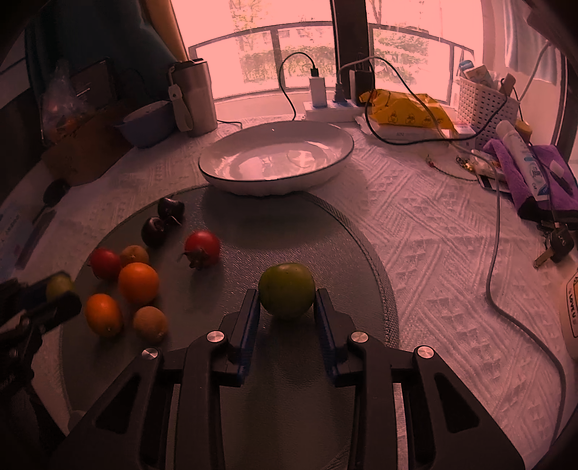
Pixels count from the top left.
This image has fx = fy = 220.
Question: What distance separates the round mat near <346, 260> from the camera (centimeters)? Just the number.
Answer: 15.4

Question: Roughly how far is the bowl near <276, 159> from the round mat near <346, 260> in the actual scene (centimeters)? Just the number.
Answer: 16.2

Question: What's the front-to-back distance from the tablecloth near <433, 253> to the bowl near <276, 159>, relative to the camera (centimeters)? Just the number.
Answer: 11.4

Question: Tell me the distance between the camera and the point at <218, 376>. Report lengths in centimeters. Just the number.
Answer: 6.5

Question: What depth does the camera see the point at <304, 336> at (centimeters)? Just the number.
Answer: 12.1

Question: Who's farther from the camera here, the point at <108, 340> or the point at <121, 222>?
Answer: point at <121, 222>

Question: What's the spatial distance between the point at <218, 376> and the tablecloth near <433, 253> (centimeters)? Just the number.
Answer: 16.5

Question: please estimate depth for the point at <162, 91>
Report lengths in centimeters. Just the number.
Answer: 40.0

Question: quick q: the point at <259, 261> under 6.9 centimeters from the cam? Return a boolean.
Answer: False

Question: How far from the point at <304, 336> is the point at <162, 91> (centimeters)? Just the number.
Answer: 59.3

